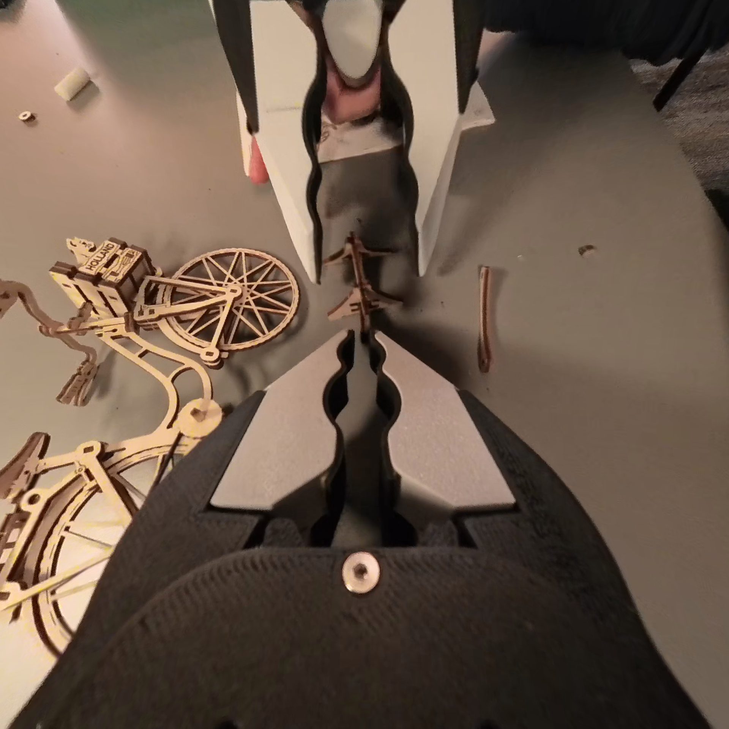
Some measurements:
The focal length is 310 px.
| straight-line distance the loose curved strip seen at column 484, row 315 to the wood chip seen at column 586, row 249 | 2.8 inches. |
| est. distance the surface at column 446, row 526 to the wooden bicycle model seen at column 232, row 292 | 5.8 inches. |
| range to the surface at column 579, row 264 | 6.4 inches. |
